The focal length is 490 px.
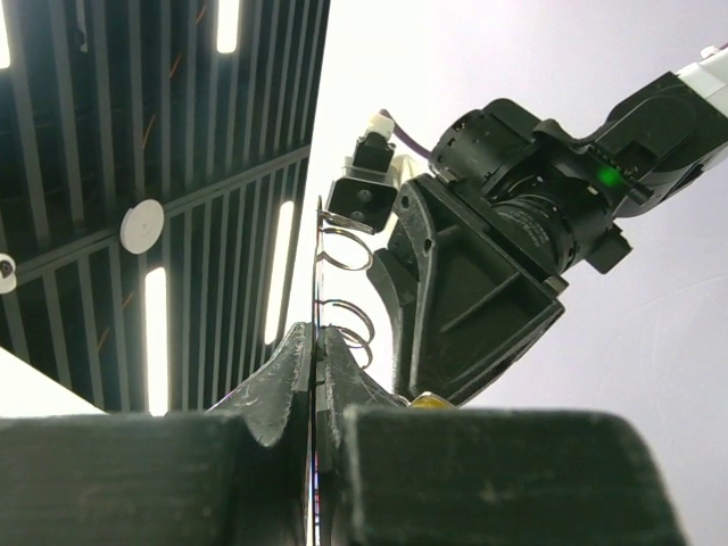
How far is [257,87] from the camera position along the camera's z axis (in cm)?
248.2

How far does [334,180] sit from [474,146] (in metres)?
0.098

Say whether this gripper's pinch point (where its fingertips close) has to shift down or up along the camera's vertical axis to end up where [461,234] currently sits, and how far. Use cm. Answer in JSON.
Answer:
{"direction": "up", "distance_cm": 3.8}

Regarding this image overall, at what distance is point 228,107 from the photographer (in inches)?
91.83

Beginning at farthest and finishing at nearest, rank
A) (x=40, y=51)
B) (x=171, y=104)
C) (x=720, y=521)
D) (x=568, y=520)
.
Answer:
1. (x=171, y=104)
2. (x=40, y=51)
3. (x=720, y=521)
4. (x=568, y=520)

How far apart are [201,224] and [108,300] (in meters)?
0.621

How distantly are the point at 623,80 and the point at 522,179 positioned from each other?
0.394 meters

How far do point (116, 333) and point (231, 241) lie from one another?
0.863 metres

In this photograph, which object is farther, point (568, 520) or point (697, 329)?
point (697, 329)

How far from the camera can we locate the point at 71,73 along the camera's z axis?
60.96 inches

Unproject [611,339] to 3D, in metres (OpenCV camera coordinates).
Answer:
(0.361, 0.098, 0.752)

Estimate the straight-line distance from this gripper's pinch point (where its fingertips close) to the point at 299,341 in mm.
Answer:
27

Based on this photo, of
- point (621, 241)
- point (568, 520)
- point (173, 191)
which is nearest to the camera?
point (568, 520)

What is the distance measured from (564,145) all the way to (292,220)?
3.095 metres

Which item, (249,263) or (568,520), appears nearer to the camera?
(568,520)

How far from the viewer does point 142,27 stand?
1775 millimetres

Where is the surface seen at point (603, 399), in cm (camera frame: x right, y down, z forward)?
(36.8, 19.7, 79.0)

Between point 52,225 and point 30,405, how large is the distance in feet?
2.698

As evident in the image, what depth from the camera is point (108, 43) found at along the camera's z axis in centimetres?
166.3

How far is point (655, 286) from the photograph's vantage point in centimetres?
70.0

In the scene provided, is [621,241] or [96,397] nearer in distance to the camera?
[621,241]

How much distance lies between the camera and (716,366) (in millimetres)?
706

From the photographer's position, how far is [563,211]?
30.5 cm

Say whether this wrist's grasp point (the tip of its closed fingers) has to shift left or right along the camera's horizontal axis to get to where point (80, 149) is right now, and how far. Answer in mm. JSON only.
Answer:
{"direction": "left", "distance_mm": 1031}

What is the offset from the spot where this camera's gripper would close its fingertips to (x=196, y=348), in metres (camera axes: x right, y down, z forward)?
(-0.996, 0.436, 2.721)

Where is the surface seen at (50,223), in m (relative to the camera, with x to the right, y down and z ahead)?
(-1.134, -0.179, 1.676)

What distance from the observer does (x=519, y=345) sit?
22.7 centimetres
